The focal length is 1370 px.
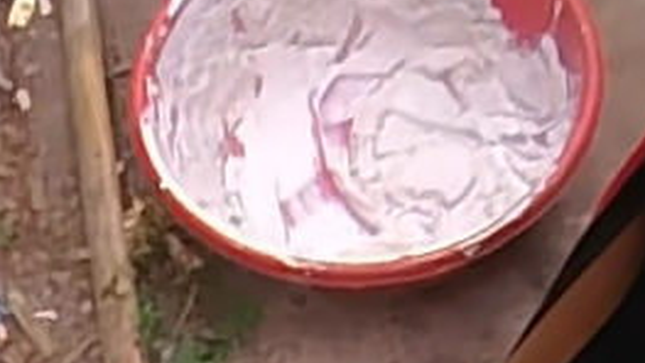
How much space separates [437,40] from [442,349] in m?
0.219

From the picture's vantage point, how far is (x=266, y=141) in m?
0.878

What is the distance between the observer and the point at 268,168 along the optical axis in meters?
0.868

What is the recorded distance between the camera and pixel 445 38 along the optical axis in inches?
35.32

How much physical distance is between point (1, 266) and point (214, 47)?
188 mm

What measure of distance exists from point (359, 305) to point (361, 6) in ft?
0.702

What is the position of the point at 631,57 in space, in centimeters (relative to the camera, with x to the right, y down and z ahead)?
(20.1, -8.0, 90.4)

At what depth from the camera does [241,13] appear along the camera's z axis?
2.864 feet

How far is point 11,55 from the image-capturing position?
0.926 metres

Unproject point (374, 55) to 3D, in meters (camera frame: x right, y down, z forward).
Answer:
(0.033, -0.082, 0.902)

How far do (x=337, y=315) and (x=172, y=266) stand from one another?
102 millimetres

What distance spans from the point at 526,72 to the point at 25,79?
0.326 m

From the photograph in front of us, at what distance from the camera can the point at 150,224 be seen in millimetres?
802

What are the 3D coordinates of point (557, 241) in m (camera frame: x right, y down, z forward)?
(0.138, 0.035, 0.810)

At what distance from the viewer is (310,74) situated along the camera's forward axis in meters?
0.904

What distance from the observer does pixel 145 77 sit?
795mm

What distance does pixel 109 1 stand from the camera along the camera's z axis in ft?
3.120

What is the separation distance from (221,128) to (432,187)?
0.451 ft
